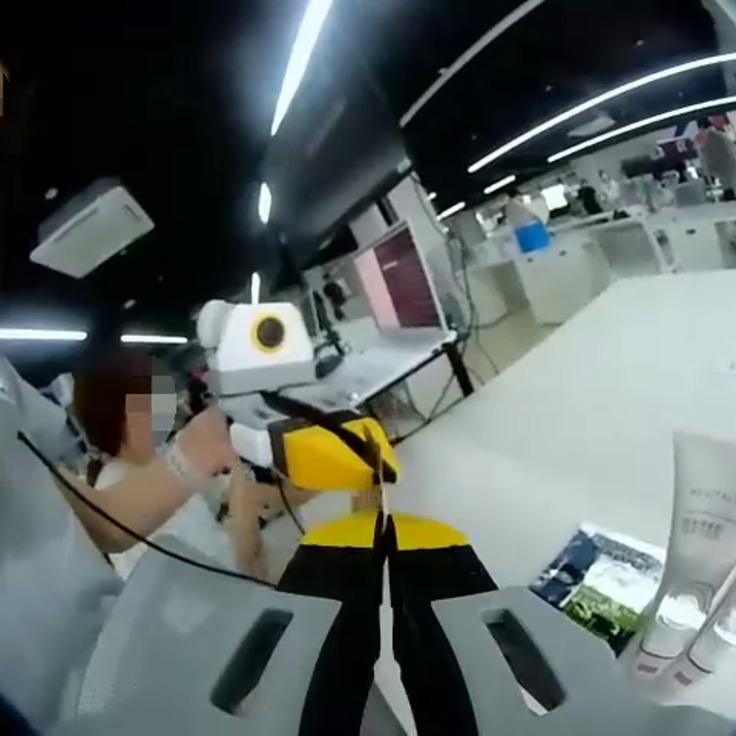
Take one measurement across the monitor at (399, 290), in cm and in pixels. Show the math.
Real span ≈ 21.3 cm
Opposite edges: (380, 239), (413, 327)
Apparent span = √((413 - 380)² + (327 - 239)²) = 94 px
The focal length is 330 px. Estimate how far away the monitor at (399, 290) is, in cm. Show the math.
Depth = focal length × real span / apparent span = 330 × 21.3 / 94 = 74.8 cm
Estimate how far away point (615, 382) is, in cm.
44.3
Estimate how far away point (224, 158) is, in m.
2.234
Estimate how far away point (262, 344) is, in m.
0.219
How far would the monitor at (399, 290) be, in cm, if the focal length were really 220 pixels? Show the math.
Depth = focal length × real span / apparent span = 220 × 21.3 / 94 = 49.9 cm
